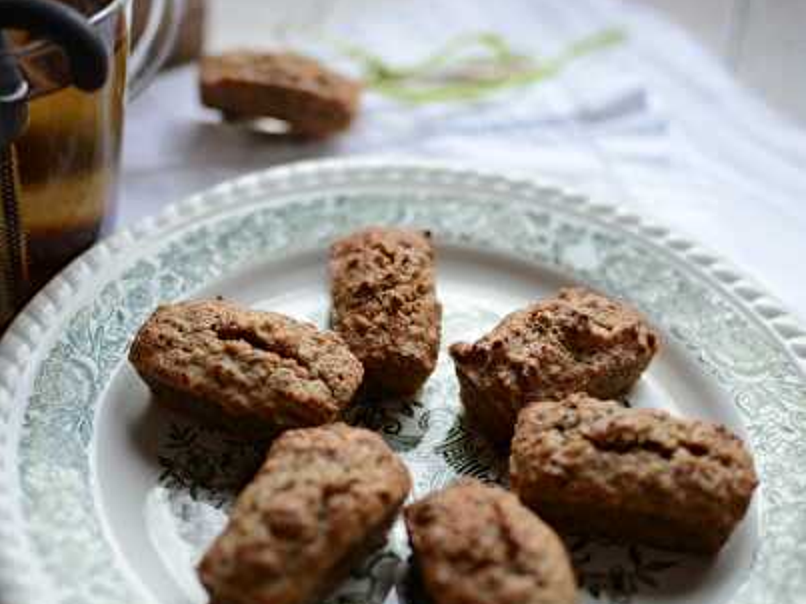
The physical width of the brown crumbly cake at [631, 473] comes out to forty millimetres.
Measured end to end, the brown crumbly cake at [631, 473] is approximately seventy-three millimetres.
In the real scene, the thin green string at [469, 67] and the brown crumbly cake at [631, 473] are separated by two hundred eighty-seven millimetres, point to point.
